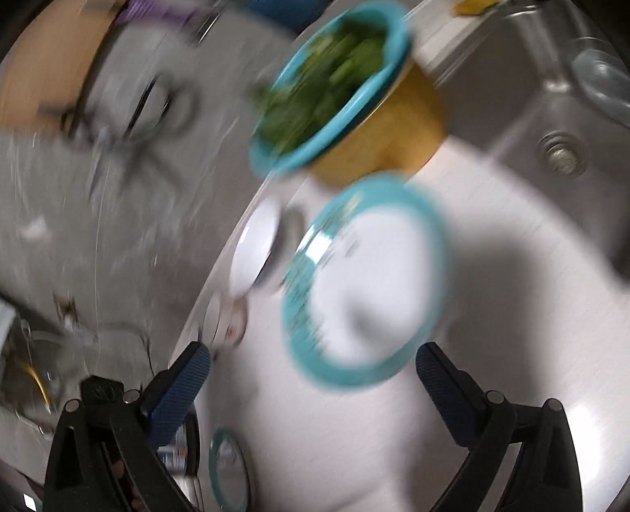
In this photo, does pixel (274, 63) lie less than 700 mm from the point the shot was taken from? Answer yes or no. yes
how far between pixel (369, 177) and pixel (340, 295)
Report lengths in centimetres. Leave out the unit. 13
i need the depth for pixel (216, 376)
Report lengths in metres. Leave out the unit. 0.52
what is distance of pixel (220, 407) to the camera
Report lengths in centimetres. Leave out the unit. 45
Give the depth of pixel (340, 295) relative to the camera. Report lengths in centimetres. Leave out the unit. 28
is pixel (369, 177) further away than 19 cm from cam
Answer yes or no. yes
